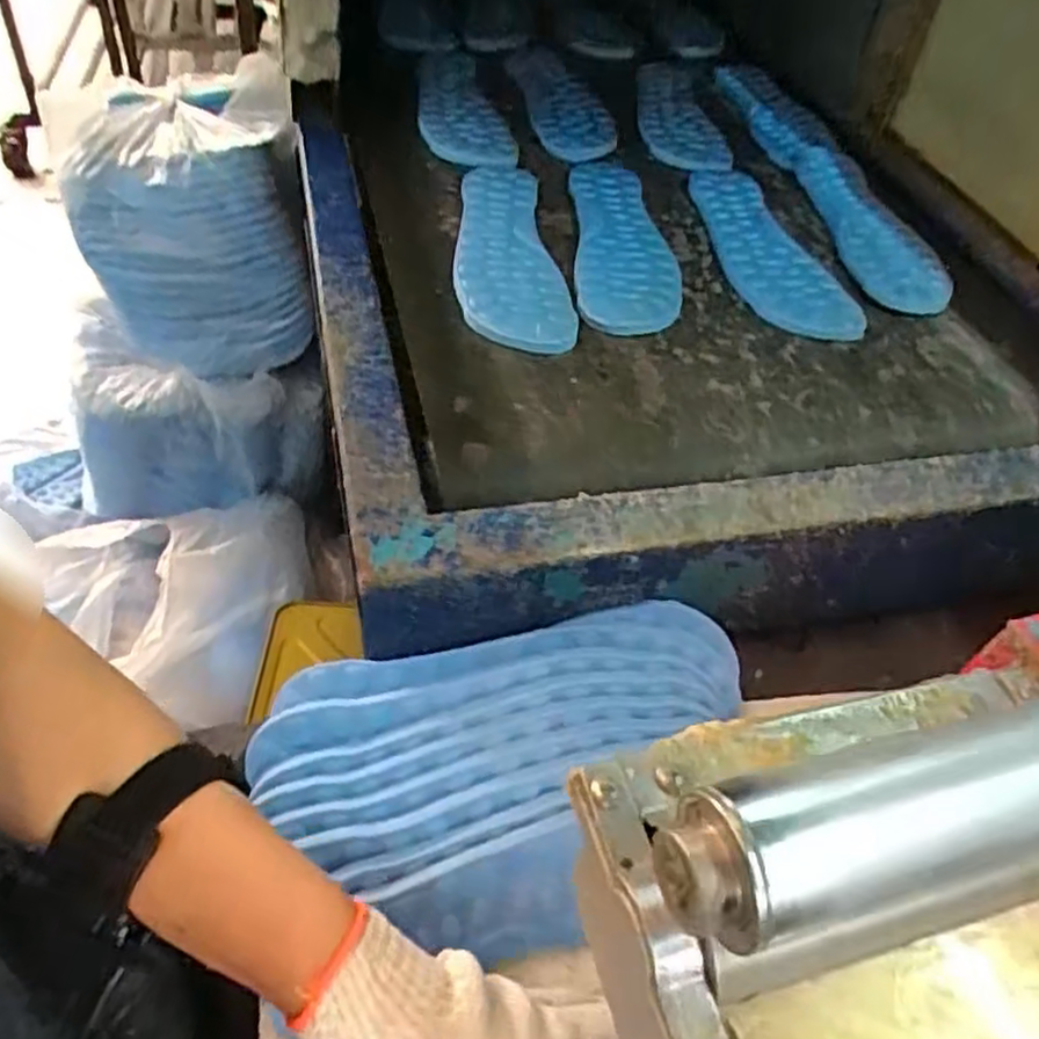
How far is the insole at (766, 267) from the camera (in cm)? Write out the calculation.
Edges: (696, 172), (841, 342)
Actual size ≈ 19.3 cm
Size in the image = √((841 − 696)² + (342 − 172)²) = 223 px
Focal length ≈ 830 px
Distance = focal length × actual size / size in the image = 830 × 19.3 / 223 = 71.8 cm
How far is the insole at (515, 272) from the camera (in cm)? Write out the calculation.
Edges: (478, 167), (535, 354)
Actual size ≈ 15.3 cm
Size in the image = √((535 − 478)² + (354 − 167)²) = 195 px
Distance = focal length × actual size / size in the image = 830 × 15.3 / 195 = 65.1 cm
